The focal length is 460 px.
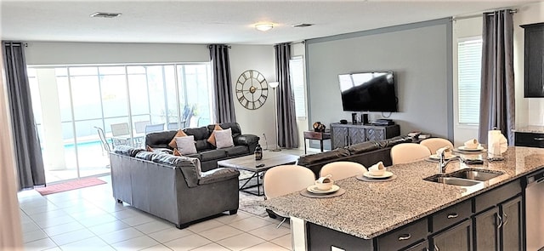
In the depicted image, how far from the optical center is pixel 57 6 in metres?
4.77

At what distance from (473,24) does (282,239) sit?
4714 mm

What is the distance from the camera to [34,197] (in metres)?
7.48

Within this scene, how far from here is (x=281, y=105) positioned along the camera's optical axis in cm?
1105

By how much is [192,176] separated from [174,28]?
2659 millimetres

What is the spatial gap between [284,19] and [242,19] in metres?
0.64

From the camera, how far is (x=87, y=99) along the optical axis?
30.4 ft

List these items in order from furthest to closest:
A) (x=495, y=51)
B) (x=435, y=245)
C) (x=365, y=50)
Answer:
(x=365, y=50) → (x=495, y=51) → (x=435, y=245)

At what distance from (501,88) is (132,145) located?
23.2 ft

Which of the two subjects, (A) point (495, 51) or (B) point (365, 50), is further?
(B) point (365, 50)

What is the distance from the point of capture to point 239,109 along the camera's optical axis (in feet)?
35.6

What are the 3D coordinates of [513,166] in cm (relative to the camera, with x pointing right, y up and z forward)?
(201, -34, 382)

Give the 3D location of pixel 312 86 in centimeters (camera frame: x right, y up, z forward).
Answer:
(91, 89, 1041)

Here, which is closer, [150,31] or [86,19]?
[86,19]

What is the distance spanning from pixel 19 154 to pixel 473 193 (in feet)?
24.2

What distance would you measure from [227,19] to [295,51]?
4.54m

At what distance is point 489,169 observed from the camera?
3723 millimetres

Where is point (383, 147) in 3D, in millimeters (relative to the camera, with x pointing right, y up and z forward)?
(1499, -296, 6164)

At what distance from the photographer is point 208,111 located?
34.9ft

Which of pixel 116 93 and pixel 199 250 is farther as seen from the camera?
pixel 116 93

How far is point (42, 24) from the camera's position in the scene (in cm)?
600

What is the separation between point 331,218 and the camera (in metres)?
2.69

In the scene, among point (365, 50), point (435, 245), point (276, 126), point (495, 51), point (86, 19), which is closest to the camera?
point (435, 245)
